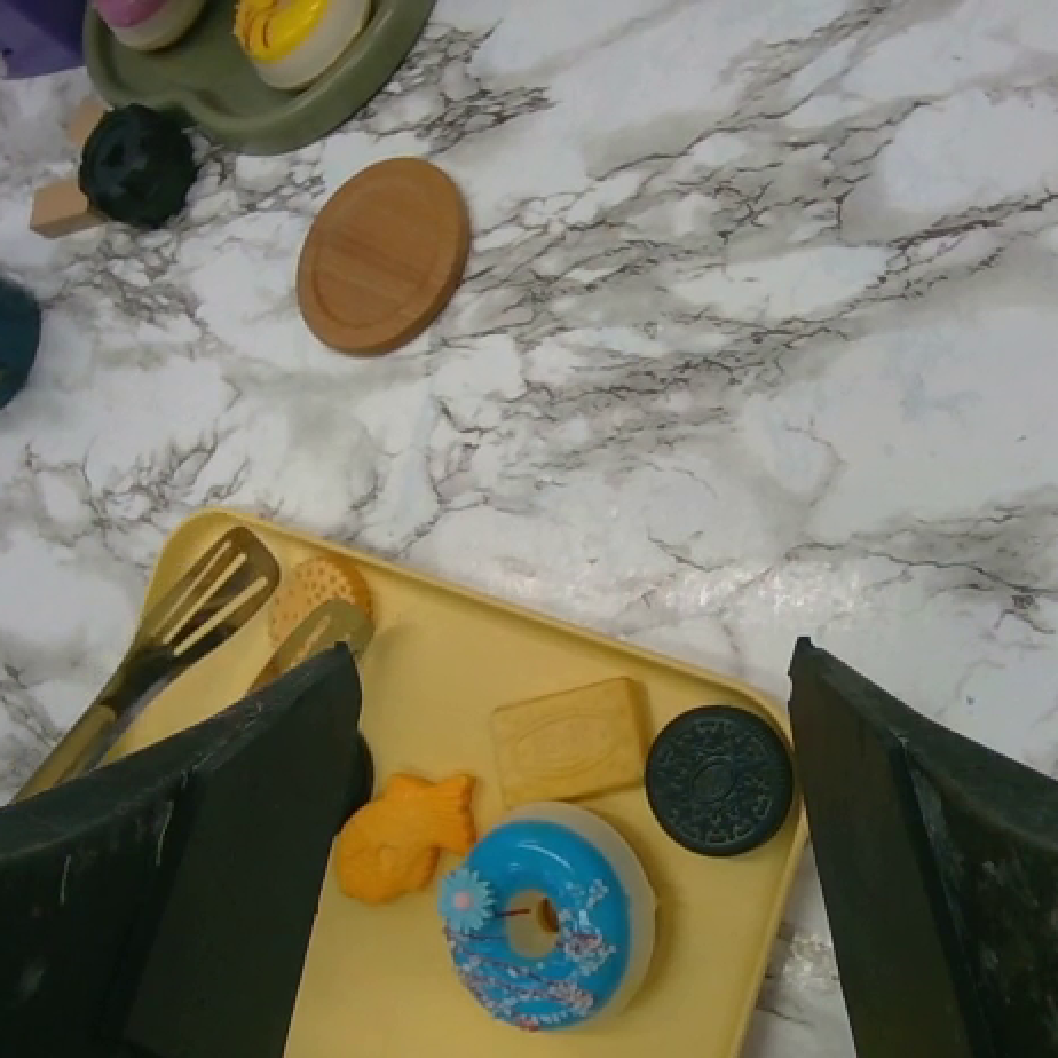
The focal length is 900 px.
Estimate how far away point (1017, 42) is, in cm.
29.2
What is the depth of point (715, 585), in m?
0.302
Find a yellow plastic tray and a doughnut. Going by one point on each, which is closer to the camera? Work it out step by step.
Yellow plastic tray: pixel (385, 1024), depth ≈ 32.3 cm
Doughnut: pixel (548, 905), depth ≈ 28.2 cm
Depths: 28.2 < 32.3
Closer: doughnut
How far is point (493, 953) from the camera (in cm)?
27.5
